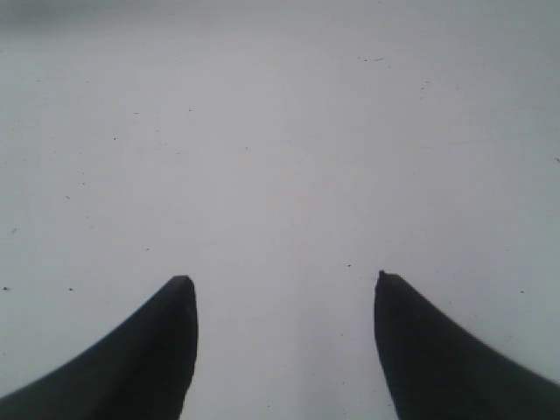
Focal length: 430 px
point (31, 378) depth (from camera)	229 millimeters
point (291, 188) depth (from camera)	296 millimeters
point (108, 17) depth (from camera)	426 millimeters
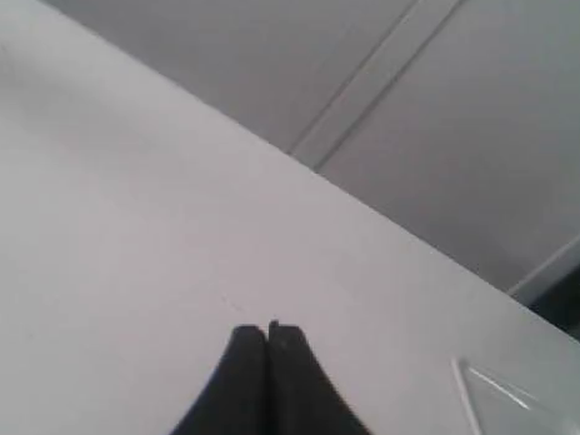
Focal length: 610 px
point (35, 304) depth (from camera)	311 millimeters
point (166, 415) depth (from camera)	313 millimeters
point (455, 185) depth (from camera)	944 millimeters
